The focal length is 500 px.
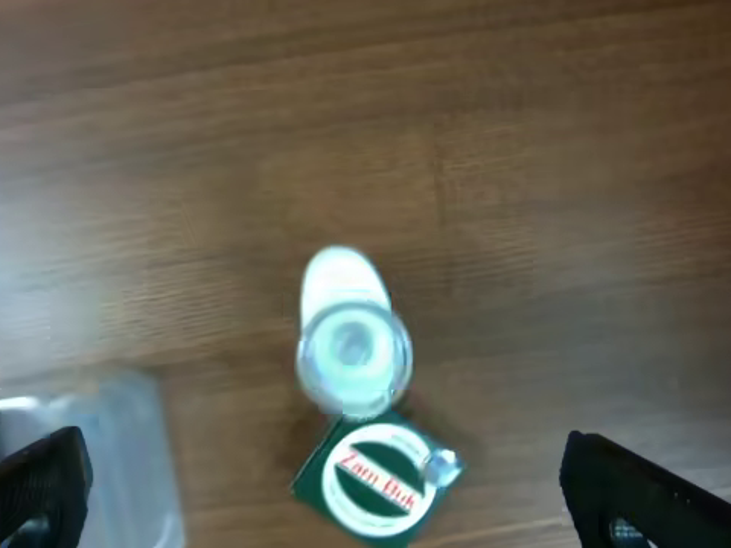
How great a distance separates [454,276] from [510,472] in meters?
0.112

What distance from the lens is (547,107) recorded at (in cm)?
27.6

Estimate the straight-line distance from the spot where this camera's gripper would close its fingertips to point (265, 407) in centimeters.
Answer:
18.4

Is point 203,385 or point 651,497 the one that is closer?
point 651,497

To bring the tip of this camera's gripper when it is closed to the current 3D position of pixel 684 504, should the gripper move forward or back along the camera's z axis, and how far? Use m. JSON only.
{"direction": "back", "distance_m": 0.027}

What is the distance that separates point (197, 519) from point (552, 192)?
0.870 feet

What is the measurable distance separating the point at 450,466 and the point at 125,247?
0.207m

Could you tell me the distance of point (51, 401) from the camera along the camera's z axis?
0.858ft

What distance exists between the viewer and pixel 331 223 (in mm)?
270

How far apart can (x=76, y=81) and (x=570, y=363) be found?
0.313m

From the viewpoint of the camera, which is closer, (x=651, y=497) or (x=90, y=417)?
(x=651, y=497)

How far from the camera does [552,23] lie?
276 millimetres

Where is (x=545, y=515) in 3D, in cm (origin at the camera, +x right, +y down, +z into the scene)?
(9.9, 13.2, 27.5)

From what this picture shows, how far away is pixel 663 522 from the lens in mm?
71

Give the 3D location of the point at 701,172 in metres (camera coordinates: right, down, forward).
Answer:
(0.185, -0.056, 0.280)

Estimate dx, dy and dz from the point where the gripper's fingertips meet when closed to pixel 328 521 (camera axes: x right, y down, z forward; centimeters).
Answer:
(-1.5, 10.1, 17.4)

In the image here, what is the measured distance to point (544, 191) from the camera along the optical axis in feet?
0.906

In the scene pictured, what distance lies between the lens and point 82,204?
26.3 centimetres

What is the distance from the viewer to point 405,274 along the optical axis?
0.272 m

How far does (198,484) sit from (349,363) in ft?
0.604

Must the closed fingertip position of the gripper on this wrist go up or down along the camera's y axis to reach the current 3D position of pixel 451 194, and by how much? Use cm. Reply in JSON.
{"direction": "up", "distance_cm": 7.8}

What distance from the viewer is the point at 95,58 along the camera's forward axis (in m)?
0.263

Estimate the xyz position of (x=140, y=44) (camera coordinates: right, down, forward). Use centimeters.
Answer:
(-12.4, -12.7, 26.4)

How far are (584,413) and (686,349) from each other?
6.6cm
